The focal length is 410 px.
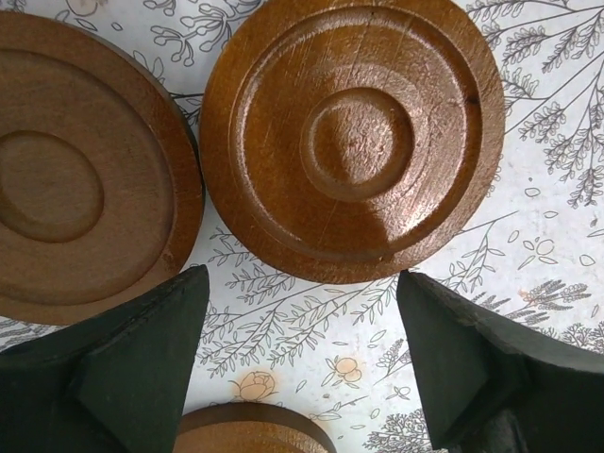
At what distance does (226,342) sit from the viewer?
18.3 centimetres

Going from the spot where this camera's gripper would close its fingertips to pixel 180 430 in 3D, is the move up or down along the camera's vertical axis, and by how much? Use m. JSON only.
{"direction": "down", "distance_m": 0.075}

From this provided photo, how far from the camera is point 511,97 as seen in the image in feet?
0.499

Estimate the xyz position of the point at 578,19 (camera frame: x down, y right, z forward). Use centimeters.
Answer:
(-7.5, 10.0, 14.3)

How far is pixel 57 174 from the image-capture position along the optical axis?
0.142 meters

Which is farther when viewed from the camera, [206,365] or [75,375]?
[206,365]

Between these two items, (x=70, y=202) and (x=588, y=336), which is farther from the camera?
(x=588, y=336)

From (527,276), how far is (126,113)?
17.9 centimetres

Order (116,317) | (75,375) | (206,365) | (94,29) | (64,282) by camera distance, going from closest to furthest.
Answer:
1. (75,375)
2. (116,317)
3. (94,29)
4. (64,282)
5. (206,365)

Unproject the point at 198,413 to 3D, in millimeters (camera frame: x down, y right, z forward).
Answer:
(90, -50, 195)

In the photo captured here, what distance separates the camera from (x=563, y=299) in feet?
0.628

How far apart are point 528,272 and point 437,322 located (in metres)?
0.101

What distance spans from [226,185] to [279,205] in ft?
0.067

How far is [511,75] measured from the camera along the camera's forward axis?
14.9cm

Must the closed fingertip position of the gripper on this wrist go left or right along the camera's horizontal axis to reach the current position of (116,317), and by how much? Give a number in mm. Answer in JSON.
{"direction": "left", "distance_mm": 44}

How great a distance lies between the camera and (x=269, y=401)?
0.653ft

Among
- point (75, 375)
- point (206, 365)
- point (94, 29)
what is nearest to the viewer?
point (75, 375)

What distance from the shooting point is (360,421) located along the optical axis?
0.689ft

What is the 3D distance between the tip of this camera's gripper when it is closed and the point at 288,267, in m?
0.012

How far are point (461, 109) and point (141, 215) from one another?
121 mm

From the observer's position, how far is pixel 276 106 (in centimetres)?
13.7

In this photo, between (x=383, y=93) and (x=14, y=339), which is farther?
(x=14, y=339)

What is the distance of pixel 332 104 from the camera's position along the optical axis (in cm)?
14.1

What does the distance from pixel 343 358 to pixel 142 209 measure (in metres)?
0.113

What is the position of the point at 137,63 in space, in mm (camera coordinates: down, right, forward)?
(-53, -53, 133)

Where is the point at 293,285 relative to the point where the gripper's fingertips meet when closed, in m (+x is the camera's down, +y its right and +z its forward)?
(0.005, -0.004, 0.026)

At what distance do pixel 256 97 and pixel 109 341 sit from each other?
88mm
